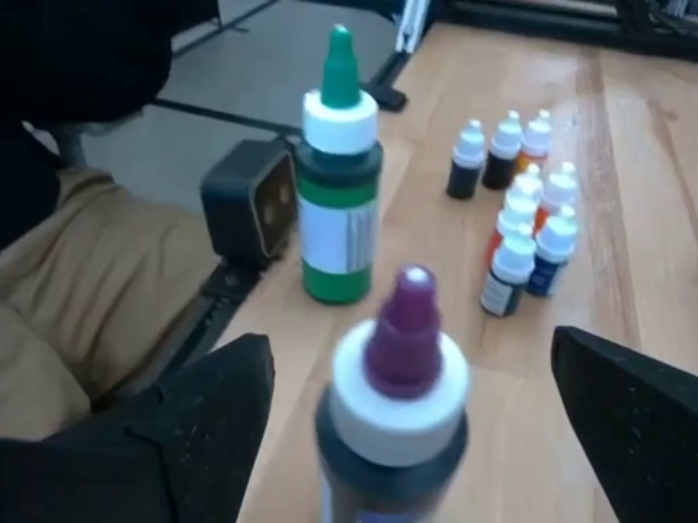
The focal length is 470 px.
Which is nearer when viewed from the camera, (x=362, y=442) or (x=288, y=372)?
(x=362, y=442)

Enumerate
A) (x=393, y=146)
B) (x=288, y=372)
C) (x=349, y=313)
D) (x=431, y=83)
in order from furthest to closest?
1. (x=431, y=83)
2. (x=393, y=146)
3. (x=349, y=313)
4. (x=288, y=372)

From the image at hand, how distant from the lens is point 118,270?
493 millimetres

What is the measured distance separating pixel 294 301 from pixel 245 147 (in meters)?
0.08

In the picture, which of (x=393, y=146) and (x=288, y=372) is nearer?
(x=288, y=372)

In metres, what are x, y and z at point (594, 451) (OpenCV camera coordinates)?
(0.047, 0.037, 0.089)

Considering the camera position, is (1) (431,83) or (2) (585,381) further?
(1) (431,83)

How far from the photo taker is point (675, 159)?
1.115 feet

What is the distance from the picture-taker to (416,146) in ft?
1.12

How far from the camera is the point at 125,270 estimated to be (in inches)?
19.44

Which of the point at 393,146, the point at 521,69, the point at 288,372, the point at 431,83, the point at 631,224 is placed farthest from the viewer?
the point at 521,69

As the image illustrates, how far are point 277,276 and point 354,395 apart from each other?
158 millimetres

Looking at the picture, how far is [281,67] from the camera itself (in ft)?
7.80

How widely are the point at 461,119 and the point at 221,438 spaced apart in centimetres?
34.2

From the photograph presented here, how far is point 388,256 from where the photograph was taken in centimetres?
25.4

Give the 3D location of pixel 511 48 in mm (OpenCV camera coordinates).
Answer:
(170, -223, 490)

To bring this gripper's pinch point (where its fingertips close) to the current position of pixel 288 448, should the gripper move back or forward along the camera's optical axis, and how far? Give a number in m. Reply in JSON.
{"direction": "forward", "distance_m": 0.069}

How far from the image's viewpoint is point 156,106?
2.05 metres

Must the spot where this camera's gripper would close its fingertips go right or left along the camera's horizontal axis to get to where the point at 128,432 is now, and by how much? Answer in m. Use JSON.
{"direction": "left", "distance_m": 0.044}

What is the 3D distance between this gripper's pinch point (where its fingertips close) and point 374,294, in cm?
12.6

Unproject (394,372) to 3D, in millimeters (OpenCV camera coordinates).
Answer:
(8, 20, 85)

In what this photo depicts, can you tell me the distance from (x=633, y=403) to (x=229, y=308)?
18.2 cm

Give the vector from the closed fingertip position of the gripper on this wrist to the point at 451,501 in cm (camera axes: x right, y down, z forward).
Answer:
(2.0, 6.5, 5.5)

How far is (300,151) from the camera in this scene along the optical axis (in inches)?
7.25

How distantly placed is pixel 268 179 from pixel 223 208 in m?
0.02

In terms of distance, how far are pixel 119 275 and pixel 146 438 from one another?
47.7cm

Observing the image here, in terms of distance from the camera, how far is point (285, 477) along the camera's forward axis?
169 millimetres
